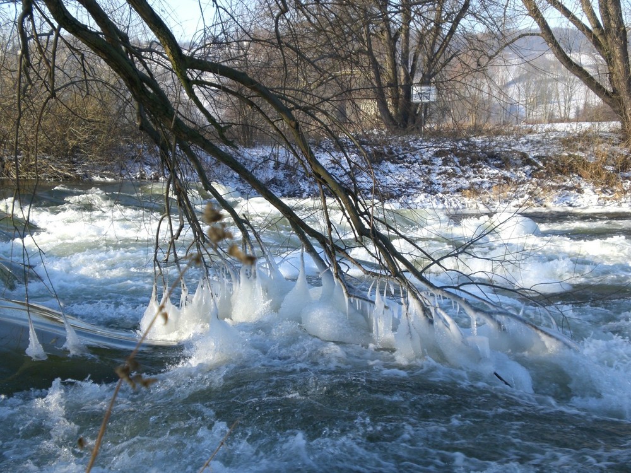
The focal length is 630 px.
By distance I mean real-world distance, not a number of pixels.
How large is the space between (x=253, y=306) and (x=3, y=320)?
1870mm

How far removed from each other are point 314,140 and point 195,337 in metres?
1.84

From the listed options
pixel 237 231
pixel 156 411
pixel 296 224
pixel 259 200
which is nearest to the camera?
pixel 156 411

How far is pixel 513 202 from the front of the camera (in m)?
14.8

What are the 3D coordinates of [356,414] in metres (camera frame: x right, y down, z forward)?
(0.24, 1.03, 3.67)

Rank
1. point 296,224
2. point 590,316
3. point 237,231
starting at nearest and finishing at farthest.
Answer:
1. point 296,224
2. point 590,316
3. point 237,231

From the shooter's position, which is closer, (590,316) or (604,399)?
(604,399)

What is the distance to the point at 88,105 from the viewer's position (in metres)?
6.54

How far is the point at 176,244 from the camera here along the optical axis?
32.1 feet

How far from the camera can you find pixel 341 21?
445cm

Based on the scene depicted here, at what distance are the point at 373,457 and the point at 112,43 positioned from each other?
9.09 feet

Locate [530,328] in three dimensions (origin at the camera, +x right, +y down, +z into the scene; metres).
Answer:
(1.53, 0.66, 4.53)

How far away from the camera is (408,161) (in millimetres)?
5449

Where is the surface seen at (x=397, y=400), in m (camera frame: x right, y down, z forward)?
(0.50, 1.00, 3.87)

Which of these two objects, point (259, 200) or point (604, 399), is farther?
point (259, 200)

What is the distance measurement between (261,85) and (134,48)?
0.86 m

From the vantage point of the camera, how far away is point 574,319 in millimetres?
5863

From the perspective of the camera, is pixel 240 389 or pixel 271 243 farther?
pixel 271 243

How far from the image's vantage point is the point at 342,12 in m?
4.48

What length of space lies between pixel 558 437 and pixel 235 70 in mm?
2840

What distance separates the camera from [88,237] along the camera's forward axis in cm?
1010

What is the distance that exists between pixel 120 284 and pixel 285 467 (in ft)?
16.1

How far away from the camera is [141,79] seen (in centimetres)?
386
